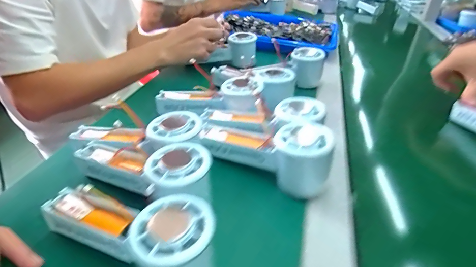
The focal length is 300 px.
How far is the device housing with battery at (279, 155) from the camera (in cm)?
33.4
